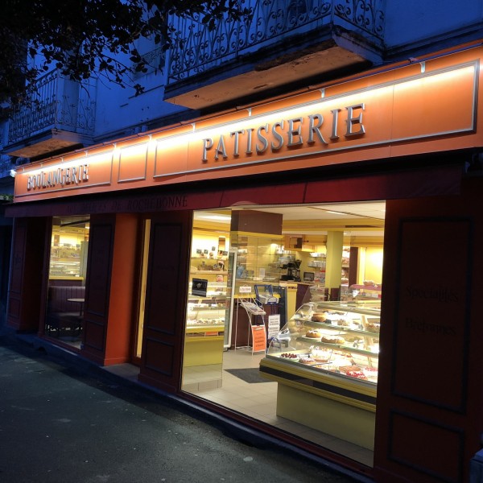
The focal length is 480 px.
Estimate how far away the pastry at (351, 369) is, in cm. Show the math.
Endpoints: (339, 370), (360, 368)
Physical size: about 27.3 cm
Size in pixels = sqrt((360 - 339)^2 + (370 - 368)^2) = 21 px
Distance from the camera = focal length * physical size / size in pixels = 480 * 27.3 / 21 = 624.0 cm
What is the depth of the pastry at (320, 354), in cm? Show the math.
Endpoints: (309, 353), (332, 353)
Physical size: about 32.1 cm
Size in pixels = 332 - 309 = 23 px
Distance from the camera = focal length * physical size / size in pixels = 480 * 32.1 / 23 = 669.9 cm
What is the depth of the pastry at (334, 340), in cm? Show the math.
Endpoints: (321, 339), (344, 340)
Physical size: about 32.9 cm
Size in pixels = sqrt((344 - 321)^2 + (340 - 339)^2) = 23 px
Distance from the camera = focal length * physical size / size in pixels = 480 * 32.9 / 23 = 686.6 cm
